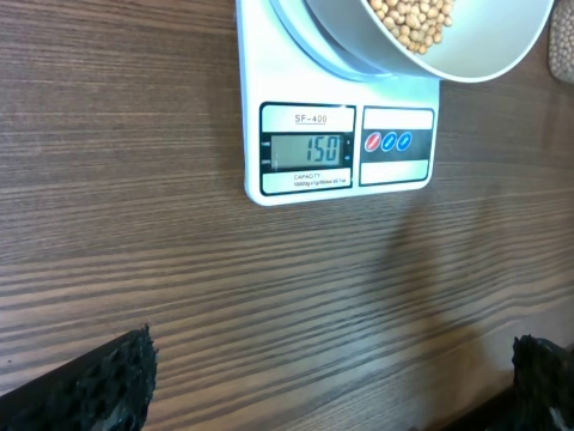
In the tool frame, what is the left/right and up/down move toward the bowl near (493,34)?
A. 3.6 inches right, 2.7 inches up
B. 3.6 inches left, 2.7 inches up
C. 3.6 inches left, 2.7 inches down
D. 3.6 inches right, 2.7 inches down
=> A.
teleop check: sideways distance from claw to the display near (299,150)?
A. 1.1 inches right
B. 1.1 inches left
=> B.
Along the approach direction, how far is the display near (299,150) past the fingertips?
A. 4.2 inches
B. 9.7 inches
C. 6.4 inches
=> C.
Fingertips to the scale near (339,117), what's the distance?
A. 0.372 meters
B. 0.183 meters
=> B.
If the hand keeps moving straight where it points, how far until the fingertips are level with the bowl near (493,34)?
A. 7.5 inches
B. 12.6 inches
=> A.
